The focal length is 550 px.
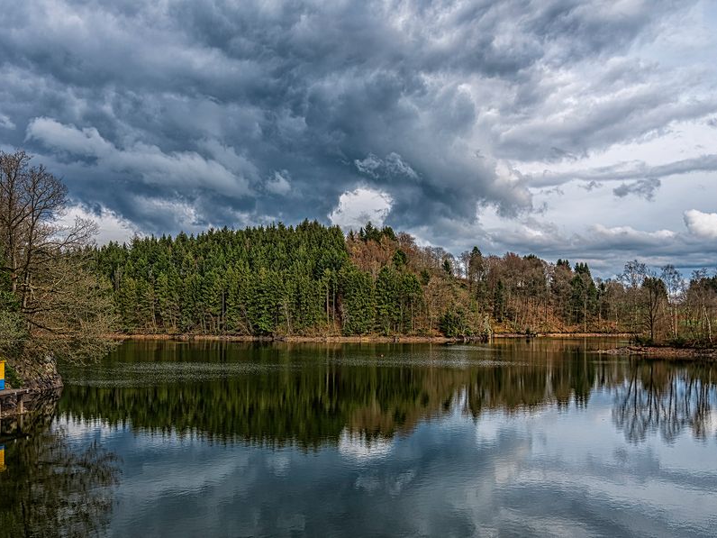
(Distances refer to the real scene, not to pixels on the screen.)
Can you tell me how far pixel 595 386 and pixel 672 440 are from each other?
19288 millimetres

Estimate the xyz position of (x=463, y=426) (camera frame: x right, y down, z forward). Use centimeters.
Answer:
(614, 929, 3289)

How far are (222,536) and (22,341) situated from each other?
28237 millimetres

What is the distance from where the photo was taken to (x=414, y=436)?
30.3m

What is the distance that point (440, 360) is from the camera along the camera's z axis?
2664 inches

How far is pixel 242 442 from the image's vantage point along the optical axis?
27.9m

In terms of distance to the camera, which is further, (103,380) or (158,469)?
(103,380)

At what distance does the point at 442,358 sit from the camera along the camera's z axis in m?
71.1

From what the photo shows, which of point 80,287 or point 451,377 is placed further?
point 451,377

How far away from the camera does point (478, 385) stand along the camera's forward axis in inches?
1916

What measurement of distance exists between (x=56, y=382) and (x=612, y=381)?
4880 cm

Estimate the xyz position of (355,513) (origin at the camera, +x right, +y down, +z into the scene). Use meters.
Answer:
(-0.12, 8.26, 18.70)

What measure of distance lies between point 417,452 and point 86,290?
2830 centimetres

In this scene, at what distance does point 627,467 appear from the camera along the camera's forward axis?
25.6m

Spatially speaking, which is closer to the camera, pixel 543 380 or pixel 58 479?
pixel 58 479

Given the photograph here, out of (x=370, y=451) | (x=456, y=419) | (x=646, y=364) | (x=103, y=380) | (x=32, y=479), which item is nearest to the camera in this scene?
(x=32, y=479)

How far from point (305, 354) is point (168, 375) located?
27347 mm

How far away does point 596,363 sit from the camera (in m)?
67.2

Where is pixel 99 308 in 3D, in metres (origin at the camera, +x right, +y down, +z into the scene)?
(-20.13, 3.09, 41.93)

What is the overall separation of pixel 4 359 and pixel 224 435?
57.5 ft

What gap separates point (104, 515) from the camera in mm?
17611

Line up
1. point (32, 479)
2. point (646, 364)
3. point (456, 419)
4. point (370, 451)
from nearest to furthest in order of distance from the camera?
point (32, 479) → point (370, 451) → point (456, 419) → point (646, 364)

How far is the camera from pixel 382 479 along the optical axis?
2237 cm
